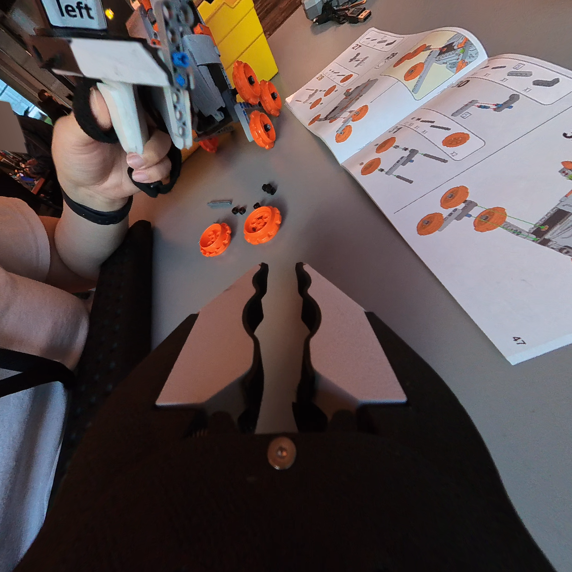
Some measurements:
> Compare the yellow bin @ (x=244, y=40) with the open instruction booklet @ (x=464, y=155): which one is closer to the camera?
The open instruction booklet
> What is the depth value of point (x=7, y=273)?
26.2 cm
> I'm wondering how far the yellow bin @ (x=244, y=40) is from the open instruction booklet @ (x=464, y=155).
36.1 cm
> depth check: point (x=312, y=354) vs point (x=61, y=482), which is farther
Point (x=61, y=482)
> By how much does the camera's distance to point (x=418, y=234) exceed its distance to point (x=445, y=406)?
8.6 cm
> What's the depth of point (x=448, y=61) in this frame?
18.4 cm
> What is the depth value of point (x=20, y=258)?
30.0 cm
